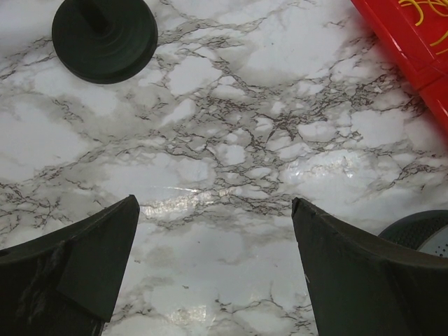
(1) To center the gripper on the red plastic two-compartment bin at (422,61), go left or right?
Solution: Relative to my fingers, the red plastic two-compartment bin is on my right.
(2) From the tips of the fingers, how far forward along the approach axis is the red plastic two-compartment bin?
Solution: Counting only the direction the gripper points, the red plastic two-compartment bin is ahead of the jaw tips by 16.9cm.
